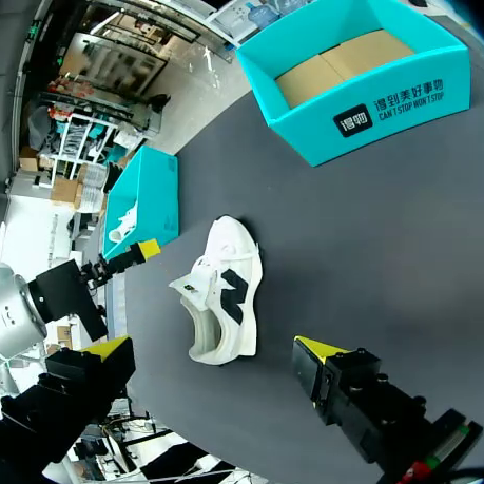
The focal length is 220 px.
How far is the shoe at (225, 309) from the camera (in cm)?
42.3
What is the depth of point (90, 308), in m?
0.248
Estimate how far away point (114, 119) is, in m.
2.567
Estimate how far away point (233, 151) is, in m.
0.505
